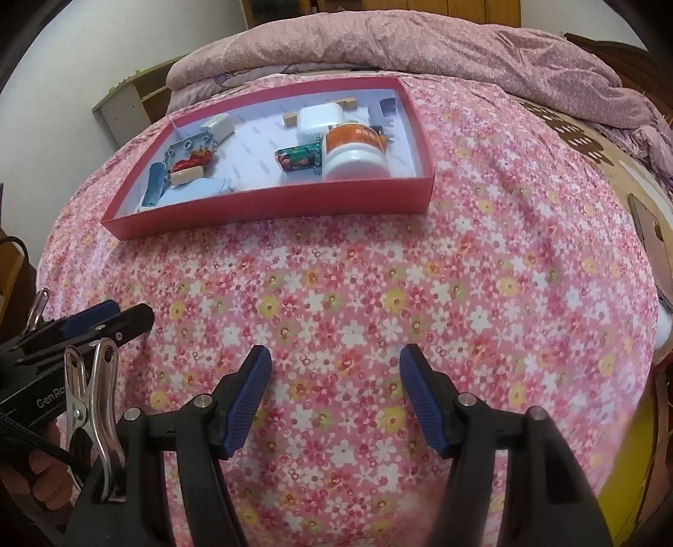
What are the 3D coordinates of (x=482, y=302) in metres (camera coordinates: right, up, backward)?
(0.079, -0.010, -0.125)

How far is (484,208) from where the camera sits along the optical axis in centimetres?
14.9

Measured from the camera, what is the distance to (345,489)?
9.5 centimetres

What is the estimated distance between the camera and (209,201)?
5.71 inches

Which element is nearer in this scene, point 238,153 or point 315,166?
point 315,166

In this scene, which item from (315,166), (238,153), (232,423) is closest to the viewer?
(232,423)

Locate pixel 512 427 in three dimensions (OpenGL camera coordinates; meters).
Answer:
(0.058, -0.047, -0.060)

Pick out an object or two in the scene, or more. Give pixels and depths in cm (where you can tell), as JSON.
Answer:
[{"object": "red tray", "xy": [269, 208], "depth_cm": 15.6}, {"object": "phone", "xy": [650, 227]}, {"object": "green tube", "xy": [299, 158], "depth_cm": 16.9}, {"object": "white case", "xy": [322, 118], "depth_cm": 18.3}, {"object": "orange label", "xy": [355, 135], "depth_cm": 13.4}]

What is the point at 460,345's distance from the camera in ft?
0.388

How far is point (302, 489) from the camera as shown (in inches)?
3.80

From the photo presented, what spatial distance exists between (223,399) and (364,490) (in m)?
0.080

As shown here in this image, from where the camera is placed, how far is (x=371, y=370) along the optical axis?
12.0 cm

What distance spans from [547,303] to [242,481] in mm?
197

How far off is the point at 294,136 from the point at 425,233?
0.152 metres

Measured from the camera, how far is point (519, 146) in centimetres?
17.2

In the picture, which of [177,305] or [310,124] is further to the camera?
[310,124]

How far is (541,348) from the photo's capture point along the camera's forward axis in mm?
107
